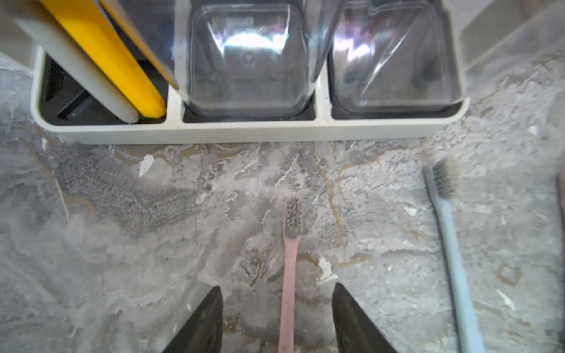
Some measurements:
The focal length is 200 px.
Operator: Is the yellow toothbrush at (x=79, y=16) positioned to the left or right of the gripper in this frame?
Robot: left
Operator: At what distance from the camera does the yellow toothbrush at (x=79, y=16) appear?
Robot: about 6 cm
Operator: Measure how far the yellow toothbrush at (x=79, y=16) sits above or below the gripper's centerline in the wrist view.
Robot: up: 10 cm
